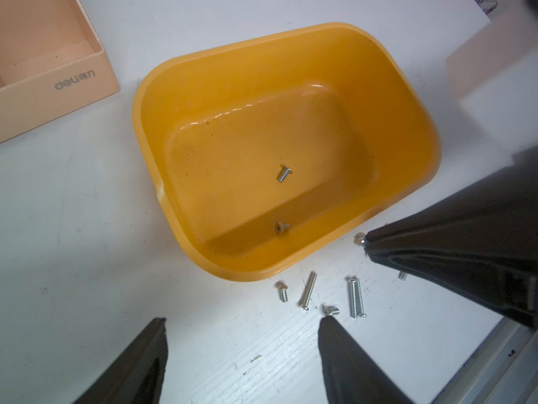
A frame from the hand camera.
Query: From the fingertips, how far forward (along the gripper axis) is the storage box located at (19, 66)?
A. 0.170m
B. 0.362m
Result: A. 0.170m
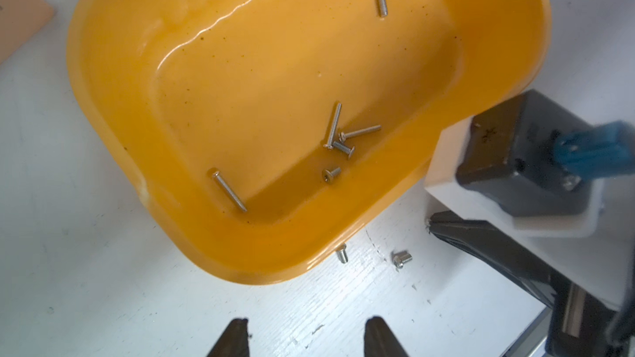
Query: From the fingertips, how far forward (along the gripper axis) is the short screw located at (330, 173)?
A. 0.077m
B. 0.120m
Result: B. 0.120m
